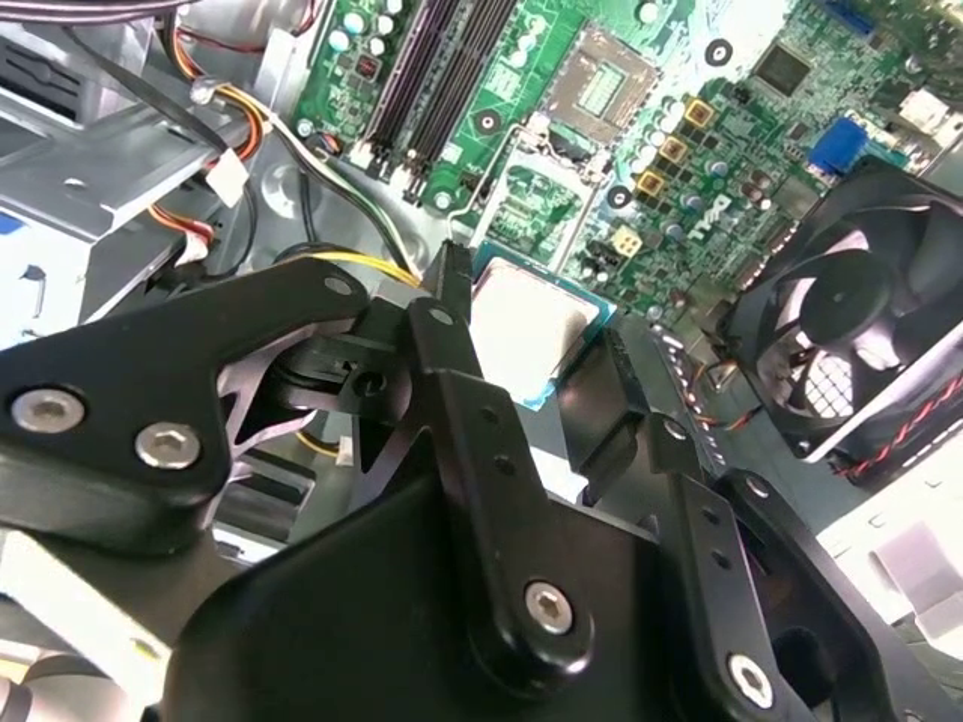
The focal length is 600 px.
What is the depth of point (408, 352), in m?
0.105
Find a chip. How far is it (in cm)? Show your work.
Position in the image: (780, 68)
Endpoints: (762, 57), (801, 84)
Size in pixels = √((801 - 762)² + (84 - 57)²) = 47 px
Physical size ≈ 2.2 cm
Distance = focal length · physical size / size in pixels = 600 · 2.2 / 47 = 28.1 cm
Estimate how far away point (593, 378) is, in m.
0.148
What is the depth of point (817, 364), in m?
0.225
